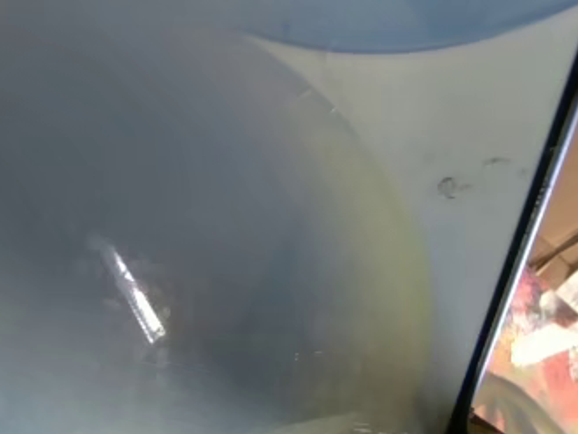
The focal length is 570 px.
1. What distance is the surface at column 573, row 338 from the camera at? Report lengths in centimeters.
Approximately 96.9 cm
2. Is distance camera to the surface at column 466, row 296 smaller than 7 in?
Yes
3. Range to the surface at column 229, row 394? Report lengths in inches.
Approximately 3.0 in
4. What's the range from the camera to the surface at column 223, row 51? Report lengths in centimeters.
Approximately 5.8 cm
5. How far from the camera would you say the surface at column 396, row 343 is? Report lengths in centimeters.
Approximately 7.4 cm
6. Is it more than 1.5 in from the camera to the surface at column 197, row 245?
Yes
